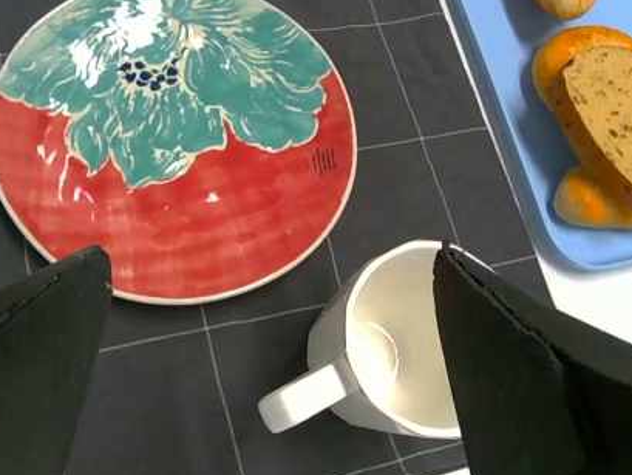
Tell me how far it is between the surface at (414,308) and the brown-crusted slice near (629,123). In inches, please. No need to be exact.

8 inches.

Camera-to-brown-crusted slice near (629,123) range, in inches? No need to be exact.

16 inches.

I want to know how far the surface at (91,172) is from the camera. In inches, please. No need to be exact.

14 inches.

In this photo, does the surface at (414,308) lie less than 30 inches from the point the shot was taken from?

Yes.

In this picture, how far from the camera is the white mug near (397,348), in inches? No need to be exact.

14 inches.

